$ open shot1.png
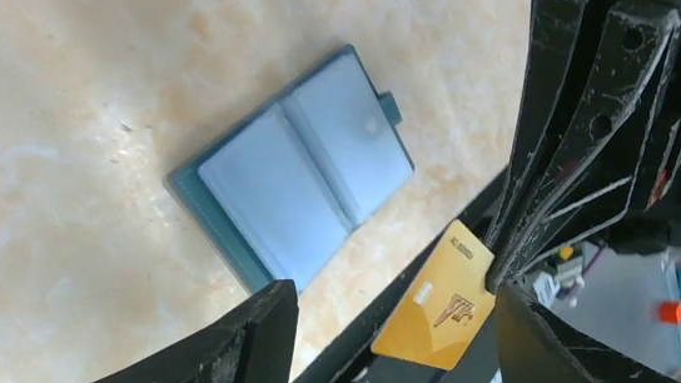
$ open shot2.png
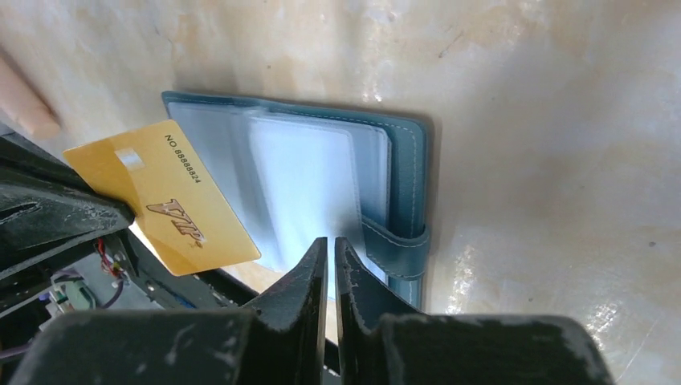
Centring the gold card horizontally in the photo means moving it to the right.
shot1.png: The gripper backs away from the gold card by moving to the left.
